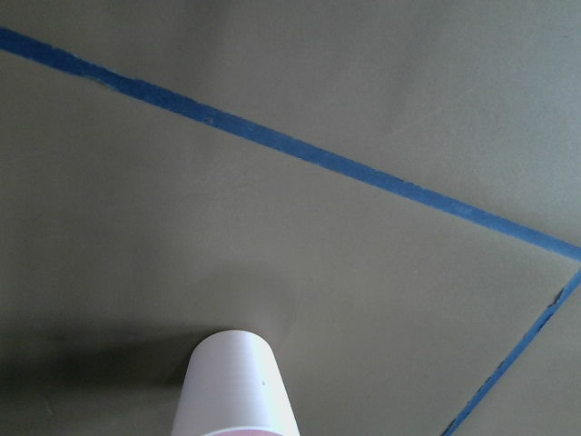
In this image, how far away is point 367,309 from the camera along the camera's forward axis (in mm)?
294

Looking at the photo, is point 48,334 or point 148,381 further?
point 148,381

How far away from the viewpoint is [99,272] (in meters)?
0.250

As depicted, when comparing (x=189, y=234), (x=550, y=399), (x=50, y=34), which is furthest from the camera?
(x=550, y=399)

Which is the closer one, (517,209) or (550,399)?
(517,209)

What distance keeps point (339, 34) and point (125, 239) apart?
16.1cm

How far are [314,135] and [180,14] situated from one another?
0.289 ft

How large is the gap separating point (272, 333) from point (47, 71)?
0.205m

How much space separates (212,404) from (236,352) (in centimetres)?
4.0

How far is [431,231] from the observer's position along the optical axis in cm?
27.0

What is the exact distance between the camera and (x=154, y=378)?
29.6 cm

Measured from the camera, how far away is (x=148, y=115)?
0.212 metres

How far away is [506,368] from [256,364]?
0.223 meters

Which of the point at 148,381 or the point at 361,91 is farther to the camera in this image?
the point at 148,381

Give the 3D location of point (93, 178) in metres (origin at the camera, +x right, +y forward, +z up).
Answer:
(-0.105, 0.223, 0.020)

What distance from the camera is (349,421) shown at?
35.0cm

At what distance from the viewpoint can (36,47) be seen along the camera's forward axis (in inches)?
7.51

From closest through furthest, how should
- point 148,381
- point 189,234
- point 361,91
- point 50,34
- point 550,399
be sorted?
1. point 50,34
2. point 361,91
3. point 189,234
4. point 148,381
5. point 550,399

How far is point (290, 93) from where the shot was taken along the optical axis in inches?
8.53

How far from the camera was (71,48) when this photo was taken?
19.3cm

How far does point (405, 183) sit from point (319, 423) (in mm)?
218

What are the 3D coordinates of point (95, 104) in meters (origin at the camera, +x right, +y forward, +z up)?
(-0.096, 0.206, 0.055)

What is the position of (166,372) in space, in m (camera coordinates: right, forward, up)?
(-0.088, 0.295, -0.110)
